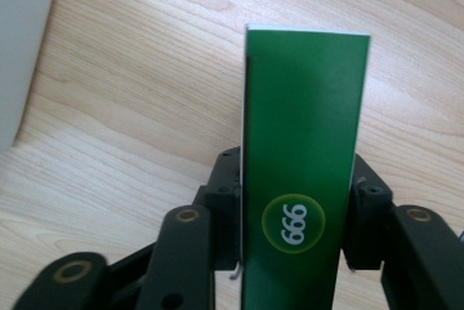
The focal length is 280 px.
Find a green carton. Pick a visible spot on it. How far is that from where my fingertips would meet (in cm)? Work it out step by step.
Where the fingertips would meet: pixel (285, 171), depth ≈ 11.2 cm
Green carton: pixel (307, 63), depth ≈ 6.9 cm
Ahead = object depth − fingertip depth = 6.9 − 11.2 = -4.3 cm
Right of the fingertips ≈ 0.2 cm
Down from the fingertips ≈ -2.9 cm
Distance = √(ahead² + right² + down²) = √((-4.3)² + 0.2² + (-2.9)²) = 5.2 cm
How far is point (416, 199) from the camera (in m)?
0.23
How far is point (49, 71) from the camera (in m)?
0.19
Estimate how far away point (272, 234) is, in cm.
8.2
